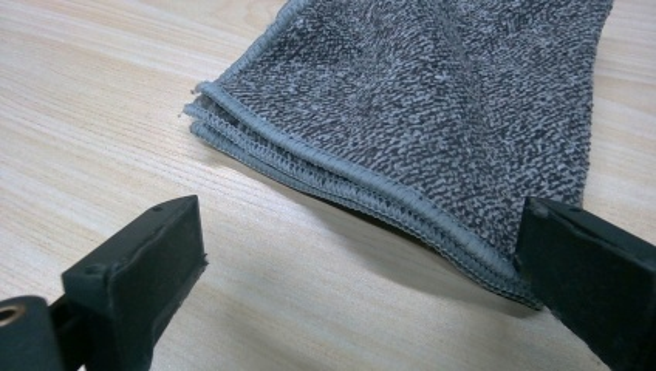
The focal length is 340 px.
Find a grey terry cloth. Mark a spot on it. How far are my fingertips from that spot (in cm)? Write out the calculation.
Where the fingertips would meet: pixel (354, 204), depth ≈ 11.2 cm
Grey terry cloth: pixel (404, 104), depth ≈ 11.3 cm
Ahead = object depth - fingertip depth = 11.3 - 11.2 = 0.1 cm
Right of the fingertips ≈ 1.7 cm
Down from the fingertips ≈ -3.4 cm
Distance = √(ahead² + right² + down²) = √(0.1² + 1.7² + (-3.4)²) = 3.8 cm
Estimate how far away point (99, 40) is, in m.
0.187
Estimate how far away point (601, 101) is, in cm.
14.7
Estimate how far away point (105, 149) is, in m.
0.143
